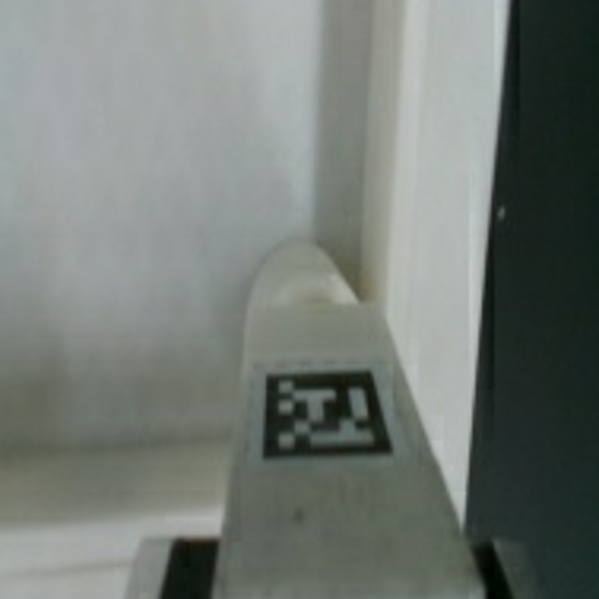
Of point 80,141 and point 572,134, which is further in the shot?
point 572,134

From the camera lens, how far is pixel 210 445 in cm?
15.4

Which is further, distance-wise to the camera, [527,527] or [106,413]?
[527,527]

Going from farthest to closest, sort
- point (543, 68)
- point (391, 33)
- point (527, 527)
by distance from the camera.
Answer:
1. point (527, 527)
2. point (543, 68)
3. point (391, 33)

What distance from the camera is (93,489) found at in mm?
136

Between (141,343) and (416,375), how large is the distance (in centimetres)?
7.9

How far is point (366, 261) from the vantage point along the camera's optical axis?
0.487ft

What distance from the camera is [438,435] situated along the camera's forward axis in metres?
0.139

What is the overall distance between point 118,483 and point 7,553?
0.090 feet

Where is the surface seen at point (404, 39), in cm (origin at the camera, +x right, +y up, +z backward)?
(2.5, 3.5, -12.1)

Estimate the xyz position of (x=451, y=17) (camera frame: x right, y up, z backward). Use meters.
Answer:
(0.037, 0.038, -0.122)

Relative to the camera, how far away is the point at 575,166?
16.7 centimetres

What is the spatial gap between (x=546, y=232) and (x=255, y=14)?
0.342 ft

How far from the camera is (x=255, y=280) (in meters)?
0.150

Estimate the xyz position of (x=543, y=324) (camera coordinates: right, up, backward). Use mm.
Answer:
(84, -5, -173)

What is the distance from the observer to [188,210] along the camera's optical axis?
0.144m

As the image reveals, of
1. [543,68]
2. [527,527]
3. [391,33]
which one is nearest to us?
[391,33]

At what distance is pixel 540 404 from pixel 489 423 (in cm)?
1.9

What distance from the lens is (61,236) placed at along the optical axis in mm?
139

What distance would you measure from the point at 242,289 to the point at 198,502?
38mm

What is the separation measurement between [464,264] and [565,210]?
0.193 feet

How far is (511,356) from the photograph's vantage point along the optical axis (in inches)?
6.80
